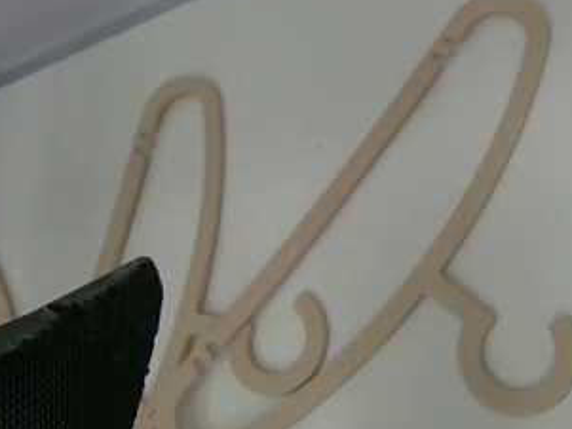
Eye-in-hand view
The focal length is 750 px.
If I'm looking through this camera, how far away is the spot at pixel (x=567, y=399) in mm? About 442 mm
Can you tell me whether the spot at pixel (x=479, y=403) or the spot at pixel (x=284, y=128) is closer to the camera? The spot at pixel (x=479, y=403)
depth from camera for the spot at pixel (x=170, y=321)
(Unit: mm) About 617 mm
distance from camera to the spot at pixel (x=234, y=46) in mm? About 679 mm
